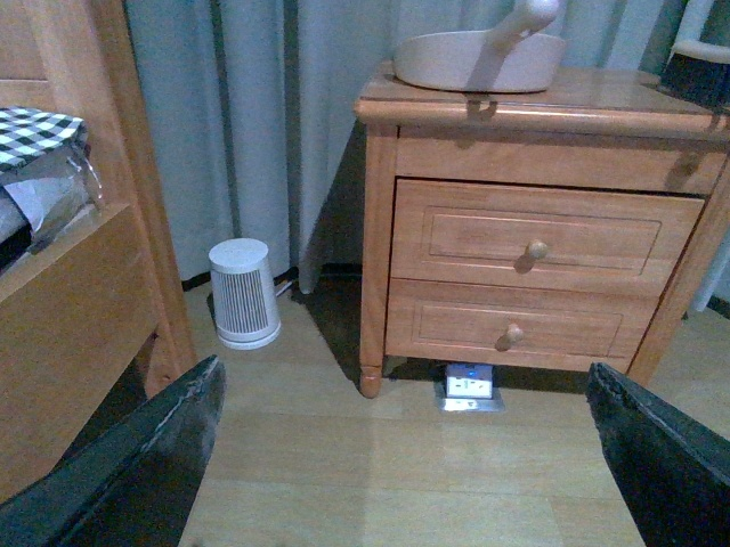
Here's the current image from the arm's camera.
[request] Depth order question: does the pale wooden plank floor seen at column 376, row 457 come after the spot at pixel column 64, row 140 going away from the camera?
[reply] Yes.
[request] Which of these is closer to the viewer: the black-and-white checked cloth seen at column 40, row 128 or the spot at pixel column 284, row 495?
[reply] The black-and-white checked cloth seen at column 40, row 128.
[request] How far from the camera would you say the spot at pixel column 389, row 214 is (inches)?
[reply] About 24 in.
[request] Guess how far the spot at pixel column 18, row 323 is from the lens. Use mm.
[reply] About 353 mm.
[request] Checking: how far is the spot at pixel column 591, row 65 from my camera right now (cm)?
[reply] About 82 cm.
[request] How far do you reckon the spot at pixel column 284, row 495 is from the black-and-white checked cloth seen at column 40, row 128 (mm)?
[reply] About 542 mm.
